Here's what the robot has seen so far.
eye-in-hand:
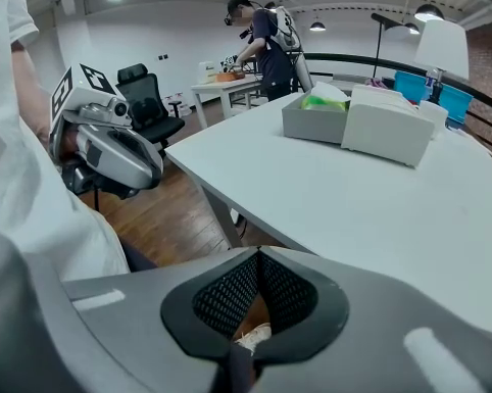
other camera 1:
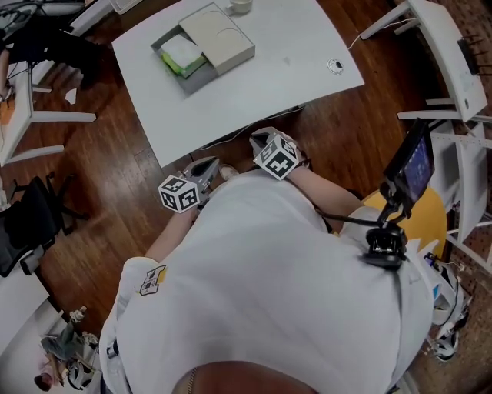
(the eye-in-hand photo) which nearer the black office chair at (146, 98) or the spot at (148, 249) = spot at (148, 249)
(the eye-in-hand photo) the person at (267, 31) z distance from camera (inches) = 34
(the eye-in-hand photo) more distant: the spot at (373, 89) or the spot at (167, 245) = spot at (167, 245)
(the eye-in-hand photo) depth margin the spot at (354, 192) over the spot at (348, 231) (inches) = 1
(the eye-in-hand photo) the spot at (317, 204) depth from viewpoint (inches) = 7
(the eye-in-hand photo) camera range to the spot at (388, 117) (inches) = 6
